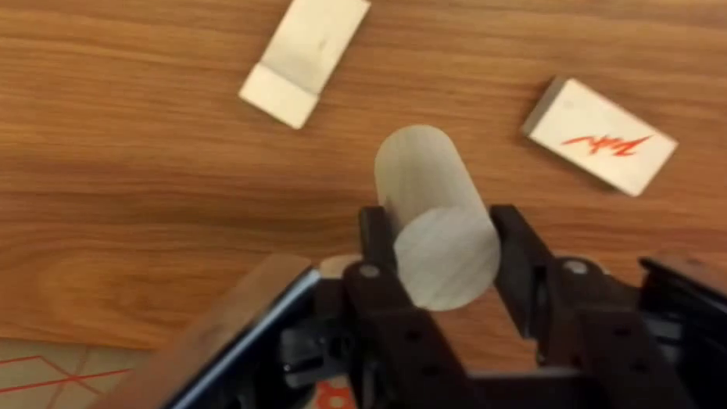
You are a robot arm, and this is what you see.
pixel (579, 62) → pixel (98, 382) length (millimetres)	282
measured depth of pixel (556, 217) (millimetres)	299
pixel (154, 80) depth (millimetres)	266
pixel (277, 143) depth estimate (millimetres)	280
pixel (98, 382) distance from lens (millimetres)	284
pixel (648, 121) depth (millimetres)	288
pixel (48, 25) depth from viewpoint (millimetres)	255
